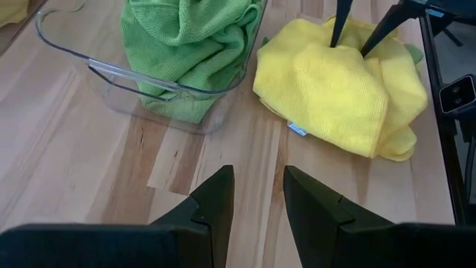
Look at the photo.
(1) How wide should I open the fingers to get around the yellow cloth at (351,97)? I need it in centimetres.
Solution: Probably around 19.2cm.
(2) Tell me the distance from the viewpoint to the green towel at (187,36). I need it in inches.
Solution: I'd say 9.7in.
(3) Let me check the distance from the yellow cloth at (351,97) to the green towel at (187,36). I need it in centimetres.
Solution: 18.1cm or so.
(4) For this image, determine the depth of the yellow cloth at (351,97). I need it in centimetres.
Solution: About 25.0cm.
